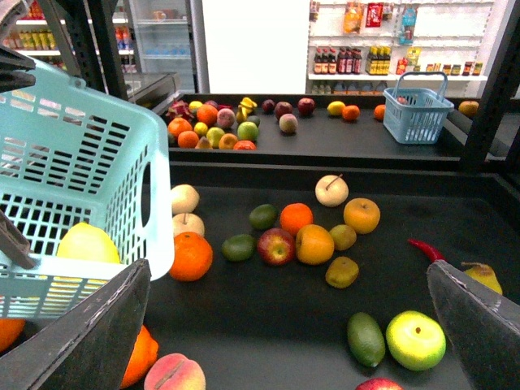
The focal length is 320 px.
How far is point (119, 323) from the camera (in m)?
0.081
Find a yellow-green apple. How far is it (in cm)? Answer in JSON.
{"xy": [414, 340], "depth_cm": 48.9}
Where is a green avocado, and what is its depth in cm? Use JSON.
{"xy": [366, 340], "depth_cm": 50.4}
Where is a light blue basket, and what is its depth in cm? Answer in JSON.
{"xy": [82, 146], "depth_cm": 50.3}
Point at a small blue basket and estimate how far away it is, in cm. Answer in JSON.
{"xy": [416, 114], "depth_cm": 126.7}
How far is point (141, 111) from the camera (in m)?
0.478
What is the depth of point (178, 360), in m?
0.467
